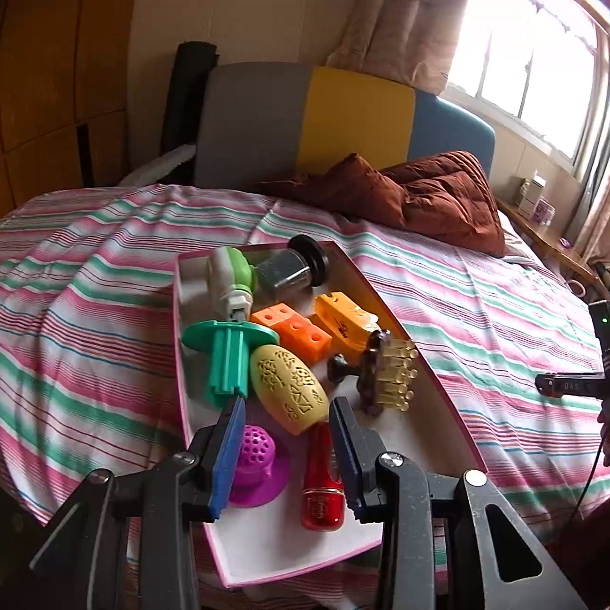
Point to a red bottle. (323, 488)
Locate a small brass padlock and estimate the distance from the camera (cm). not visible
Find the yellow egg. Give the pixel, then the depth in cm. (290, 389), 18.5 centimeters
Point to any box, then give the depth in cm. (428, 370), 21.0 centimeters
